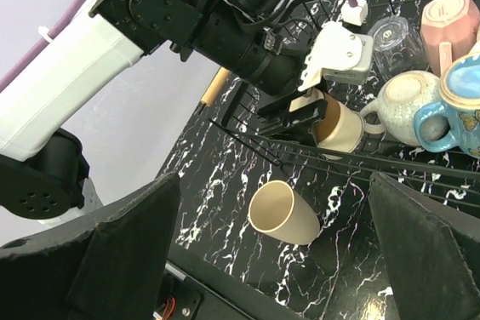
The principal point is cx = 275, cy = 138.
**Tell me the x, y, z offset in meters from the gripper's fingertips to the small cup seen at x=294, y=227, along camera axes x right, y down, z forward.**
(0.027, 0.106, 0.319)

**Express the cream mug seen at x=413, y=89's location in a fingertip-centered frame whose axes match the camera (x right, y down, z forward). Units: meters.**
(0.184, -0.083, 0.290)

